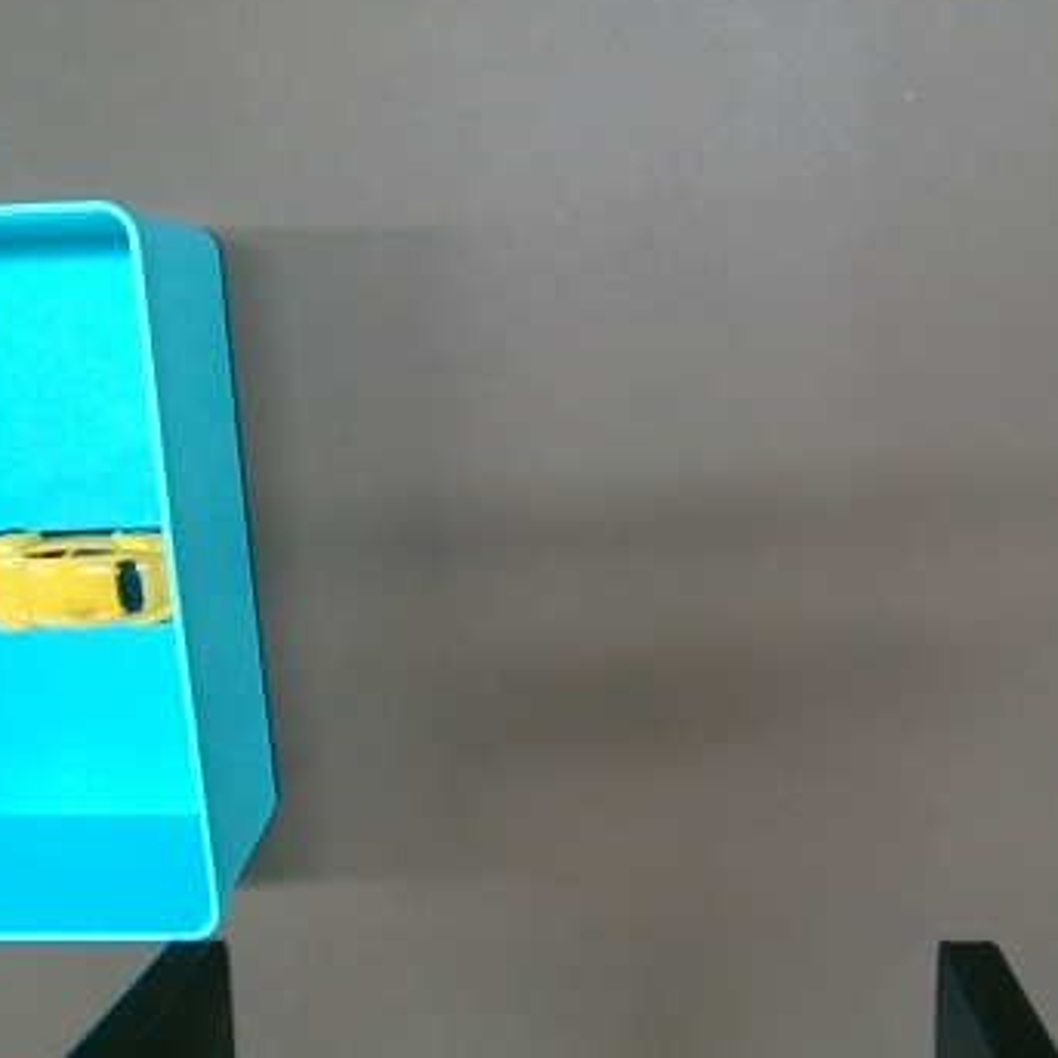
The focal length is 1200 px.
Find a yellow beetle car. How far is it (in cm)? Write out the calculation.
Location: (41, 575)
Endpoints: (70, 531), (74, 624)
Apparent size = √((74 - 70)² + (624 - 531)²) = 93 px
Real size ≈ 4.4 cm
Depth = focal length × real size / apparent size = 1200 × 4.4 / 93 = 56.8 cm
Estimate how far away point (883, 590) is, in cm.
58.3
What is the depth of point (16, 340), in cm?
56.9
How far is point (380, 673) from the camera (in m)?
0.60
